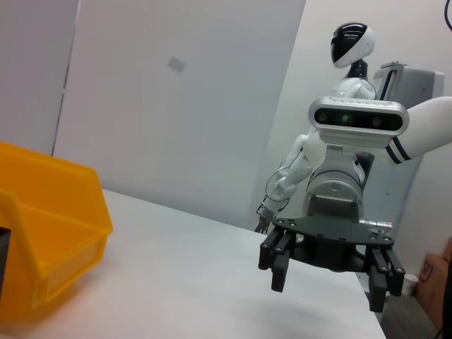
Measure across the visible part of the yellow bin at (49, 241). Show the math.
True span ≈ 15.3 cm
Opposite edges: (56, 159), (56, 305)
Span in the image = 305 - 159 = 146 px
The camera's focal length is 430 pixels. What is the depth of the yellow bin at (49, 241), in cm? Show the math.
Distance = focal length * true span / span in the image = 430 * 15.3 / 146 = 45.1 cm
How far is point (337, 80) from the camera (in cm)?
244.8
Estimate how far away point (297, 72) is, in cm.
245.1
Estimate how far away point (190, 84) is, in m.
0.799
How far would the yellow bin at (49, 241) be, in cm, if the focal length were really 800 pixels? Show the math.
Distance = focal length * true span / span in the image = 800 * 15.3 / 146 = 83.8 cm
